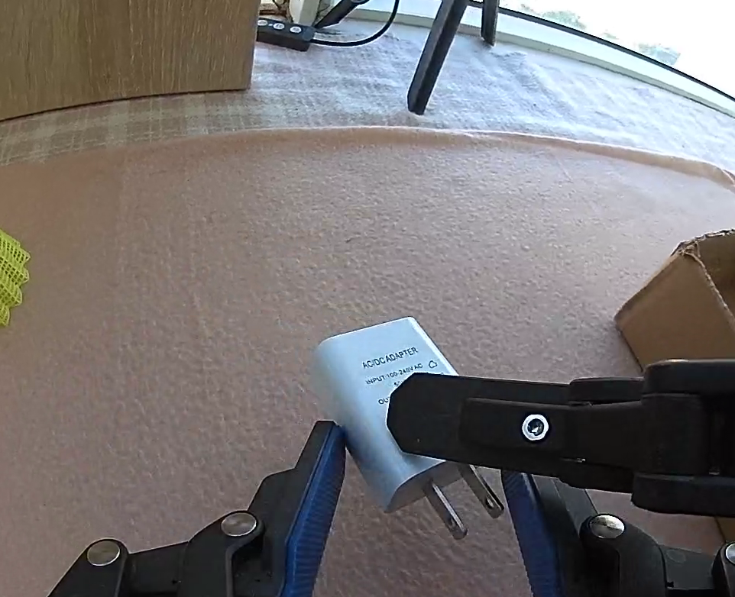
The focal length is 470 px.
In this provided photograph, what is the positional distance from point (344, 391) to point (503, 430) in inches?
1.77

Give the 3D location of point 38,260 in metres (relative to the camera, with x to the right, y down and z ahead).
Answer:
(-0.141, -0.017, 0.164)

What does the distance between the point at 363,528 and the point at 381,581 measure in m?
0.019

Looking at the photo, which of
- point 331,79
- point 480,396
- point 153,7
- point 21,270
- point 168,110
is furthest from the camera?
point 331,79

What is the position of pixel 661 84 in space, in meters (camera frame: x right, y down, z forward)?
(0.399, -0.306, 0.513)

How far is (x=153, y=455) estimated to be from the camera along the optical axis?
137 millimetres

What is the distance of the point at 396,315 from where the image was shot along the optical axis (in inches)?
7.48

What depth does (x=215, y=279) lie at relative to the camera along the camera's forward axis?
0.590 ft

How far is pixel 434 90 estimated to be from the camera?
0.311 metres

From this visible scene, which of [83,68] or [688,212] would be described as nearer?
[83,68]

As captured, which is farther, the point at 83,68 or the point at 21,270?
the point at 83,68

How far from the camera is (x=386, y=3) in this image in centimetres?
36.4

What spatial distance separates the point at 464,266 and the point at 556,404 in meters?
0.144

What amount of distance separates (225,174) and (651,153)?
35.5 centimetres

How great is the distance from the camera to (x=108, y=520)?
0.121 metres

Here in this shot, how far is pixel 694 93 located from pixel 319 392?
74.4 centimetres

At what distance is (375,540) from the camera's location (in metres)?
0.138

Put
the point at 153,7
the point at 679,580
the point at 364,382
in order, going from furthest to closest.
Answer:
1. the point at 153,7
2. the point at 364,382
3. the point at 679,580

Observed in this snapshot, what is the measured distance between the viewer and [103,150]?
206 millimetres

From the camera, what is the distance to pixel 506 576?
0.137m

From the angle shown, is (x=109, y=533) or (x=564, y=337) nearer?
(x=109, y=533)

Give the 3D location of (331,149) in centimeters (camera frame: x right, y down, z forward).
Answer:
(-2.0, -7.9, 24.1)

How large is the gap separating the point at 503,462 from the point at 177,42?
0.259m
